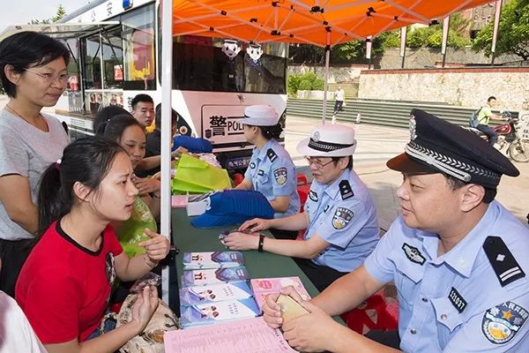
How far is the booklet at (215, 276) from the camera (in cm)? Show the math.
Endpoints: (181, 279), (248, 274)
Physical span ~ 27.7 cm
Apparent span = sqrt((248 - 181)**2 + (279 - 274)**2) = 67 px
Focal length ~ 380 px
Distance = focal length * physical span / apparent span = 380 * 27.7 / 67 = 157.1 cm
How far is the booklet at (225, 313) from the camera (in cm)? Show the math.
Endpoints: (179, 318), (257, 306)
Physical span ~ 27.3 cm
Apparent span = sqrt((257 - 179)**2 + (318 - 306)**2) = 79 px
Distance = focal length * physical span / apparent span = 380 * 27.3 / 79 = 131.3 cm
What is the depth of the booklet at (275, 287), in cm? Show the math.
Endpoints: (253, 295), (303, 284)
Physical span ~ 20.1 cm
Apparent span = sqrt((303 - 253)**2 + (295 - 284)**2) = 51 px
Distance = focal length * physical span / apparent span = 380 * 20.1 / 51 = 149.8 cm
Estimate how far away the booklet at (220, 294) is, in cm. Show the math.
Endpoints: (180, 297), (251, 289)
Physical span ~ 26.6 cm
Apparent span = sqrt((251 - 180)**2 + (297 - 289)**2) = 71 px
Distance = focal length * physical span / apparent span = 380 * 26.6 / 71 = 142.4 cm
